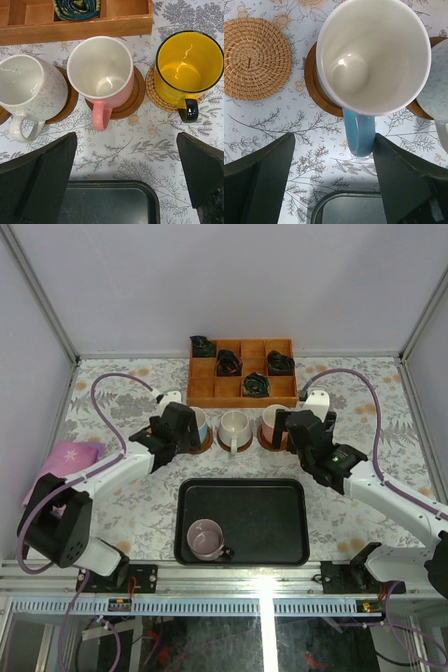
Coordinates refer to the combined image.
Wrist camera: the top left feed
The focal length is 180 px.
How far left or right of the fingertips is the yellow cup at (x=189, y=63), in centimetres?
right by 10.5 cm

Is the cream cup at (x=23, y=88) within a radius of 30 cm around the gripper fingertips? (yes/no)
yes

how far do the fingers have to go forward to get to the yellow cup at (x=189, y=63)
In centimetres, please.
18.4 cm

